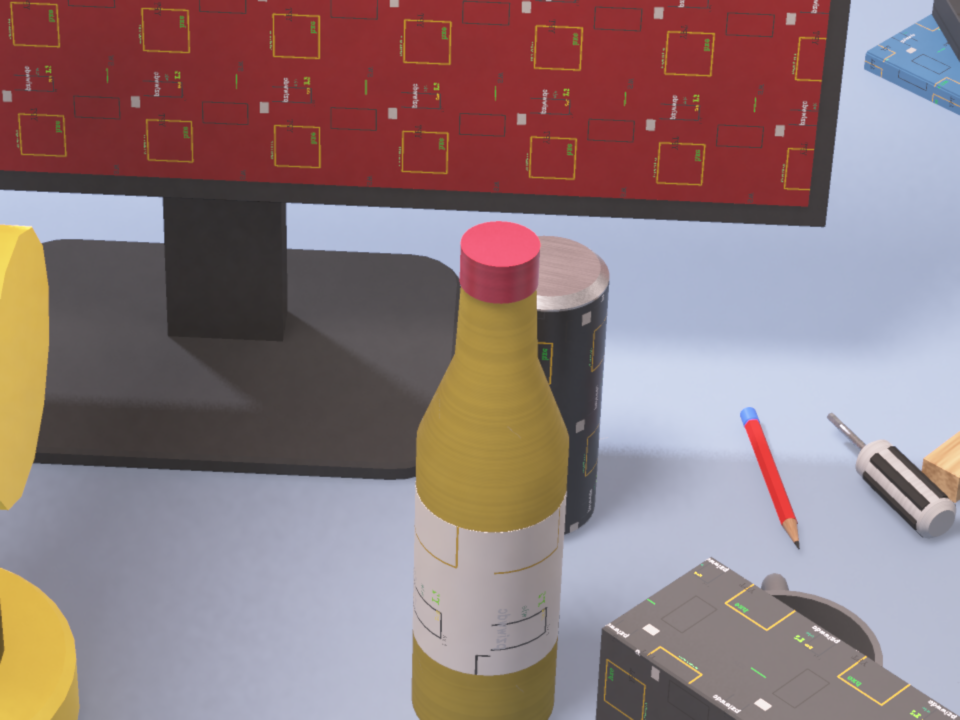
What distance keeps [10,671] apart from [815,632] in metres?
0.364

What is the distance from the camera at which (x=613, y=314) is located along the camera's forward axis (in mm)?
1544

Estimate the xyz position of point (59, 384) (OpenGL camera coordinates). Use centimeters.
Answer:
(-19.6, -1.1, -147.0)

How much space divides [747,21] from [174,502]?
0.333 meters

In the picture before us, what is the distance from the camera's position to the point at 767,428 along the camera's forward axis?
4.838 feet

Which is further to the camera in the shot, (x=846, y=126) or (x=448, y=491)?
(x=846, y=126)

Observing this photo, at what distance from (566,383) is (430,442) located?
0.138 metres

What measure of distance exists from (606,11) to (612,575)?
24.7 cm

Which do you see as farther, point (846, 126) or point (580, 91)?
point (846, 126)

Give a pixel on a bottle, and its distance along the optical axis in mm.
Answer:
[490, 501], 1220 mm

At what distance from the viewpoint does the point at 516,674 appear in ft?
4.190

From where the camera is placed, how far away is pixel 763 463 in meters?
1.443

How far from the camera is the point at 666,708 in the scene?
1.071 metres

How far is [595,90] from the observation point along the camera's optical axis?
55.11 inches

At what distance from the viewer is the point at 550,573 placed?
4.127 feet

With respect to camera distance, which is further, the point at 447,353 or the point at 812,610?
the point at 447,353

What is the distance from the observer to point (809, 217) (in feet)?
4.712

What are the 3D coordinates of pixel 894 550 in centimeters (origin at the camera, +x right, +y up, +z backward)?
(18.5, -8.5, -140.6)

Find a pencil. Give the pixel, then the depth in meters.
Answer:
[770,473], 1.436 meters
